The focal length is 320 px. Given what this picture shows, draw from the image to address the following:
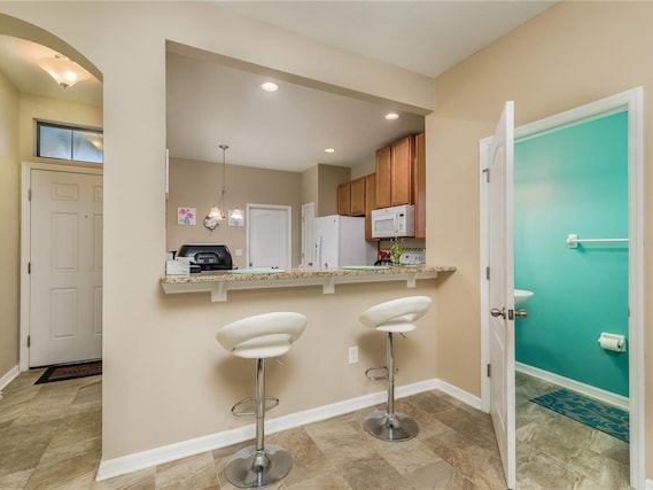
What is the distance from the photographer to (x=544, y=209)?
3012 mm

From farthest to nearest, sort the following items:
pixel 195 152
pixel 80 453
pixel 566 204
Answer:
pixel 195 152, pixel 566 204, pixel 80 453

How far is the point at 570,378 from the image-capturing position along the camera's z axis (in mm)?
2821

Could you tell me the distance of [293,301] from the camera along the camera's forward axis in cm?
218

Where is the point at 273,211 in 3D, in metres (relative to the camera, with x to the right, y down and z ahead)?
(-0.97, -0.61, 5.81)

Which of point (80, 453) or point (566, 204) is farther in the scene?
point (566, 204)

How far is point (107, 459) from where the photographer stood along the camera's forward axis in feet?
5.53

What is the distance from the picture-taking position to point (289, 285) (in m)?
2.14

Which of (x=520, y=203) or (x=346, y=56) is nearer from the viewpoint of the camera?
(x=346, y=56)

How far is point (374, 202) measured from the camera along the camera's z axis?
4469 mm

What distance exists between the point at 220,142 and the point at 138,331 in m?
3.20

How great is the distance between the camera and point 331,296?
7.58ft

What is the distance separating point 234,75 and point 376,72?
1155 millimetres

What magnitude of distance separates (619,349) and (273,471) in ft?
8.77

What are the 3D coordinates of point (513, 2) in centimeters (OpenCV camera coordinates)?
(114, -147, 195)

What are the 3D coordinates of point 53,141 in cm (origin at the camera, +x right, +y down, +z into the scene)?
(-283, -107, 329)

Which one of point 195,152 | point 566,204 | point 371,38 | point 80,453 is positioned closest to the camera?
point 80,453

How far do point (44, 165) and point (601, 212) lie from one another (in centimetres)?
511

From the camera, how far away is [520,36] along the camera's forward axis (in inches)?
84.7

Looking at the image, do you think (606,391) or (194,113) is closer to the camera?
(606,391)

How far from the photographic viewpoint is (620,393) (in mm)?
2496

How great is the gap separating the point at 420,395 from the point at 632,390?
1.38 m

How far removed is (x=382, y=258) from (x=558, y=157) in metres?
2.30
